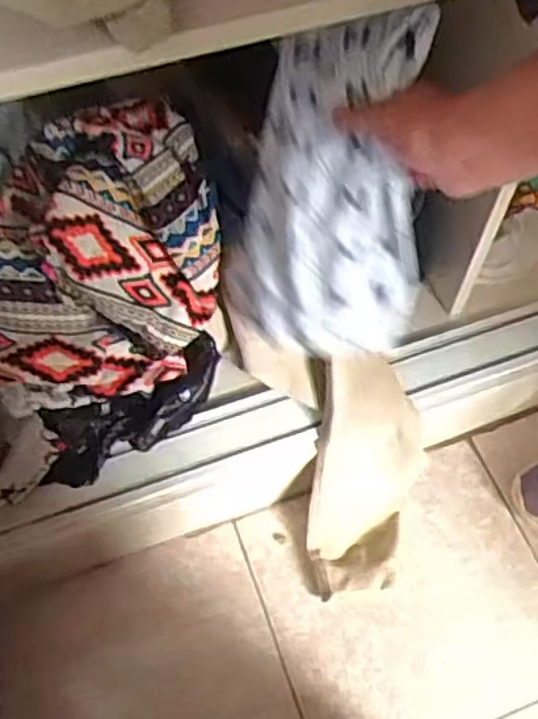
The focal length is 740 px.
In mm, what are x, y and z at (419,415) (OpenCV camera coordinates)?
(158, 59, 780)

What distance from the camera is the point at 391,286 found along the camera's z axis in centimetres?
58.6

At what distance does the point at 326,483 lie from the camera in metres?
0.771

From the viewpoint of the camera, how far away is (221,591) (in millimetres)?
799

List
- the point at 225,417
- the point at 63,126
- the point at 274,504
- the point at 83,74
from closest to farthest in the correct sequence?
the point at 83,74 → the point at 63,126 → the point at 225,417 → the point at 274,504

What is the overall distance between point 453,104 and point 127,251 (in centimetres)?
28.1

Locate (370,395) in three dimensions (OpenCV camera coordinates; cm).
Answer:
(10.4, 3.7, 75.8)

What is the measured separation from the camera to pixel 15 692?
0.731 metres

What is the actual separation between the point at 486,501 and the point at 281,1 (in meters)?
0.618

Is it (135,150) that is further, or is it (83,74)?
(135,150)

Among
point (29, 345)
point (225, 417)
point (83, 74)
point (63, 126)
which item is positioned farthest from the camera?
point (225, 417)

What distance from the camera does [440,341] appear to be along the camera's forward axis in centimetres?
80.7

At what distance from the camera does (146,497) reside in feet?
2.351

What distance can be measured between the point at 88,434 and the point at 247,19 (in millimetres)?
426

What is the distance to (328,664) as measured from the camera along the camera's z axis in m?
0.766

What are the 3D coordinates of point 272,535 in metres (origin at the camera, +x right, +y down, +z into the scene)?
(0.004, 0.197, 0.831)

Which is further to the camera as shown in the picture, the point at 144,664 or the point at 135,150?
the point at 144,664

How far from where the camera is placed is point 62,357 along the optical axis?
0.637 m

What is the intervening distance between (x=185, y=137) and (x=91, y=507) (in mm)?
354

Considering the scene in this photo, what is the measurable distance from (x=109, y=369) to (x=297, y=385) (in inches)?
7.22

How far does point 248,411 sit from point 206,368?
76 millimetres

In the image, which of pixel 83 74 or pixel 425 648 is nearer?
pixel 83 74

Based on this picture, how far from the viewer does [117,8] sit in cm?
38.1
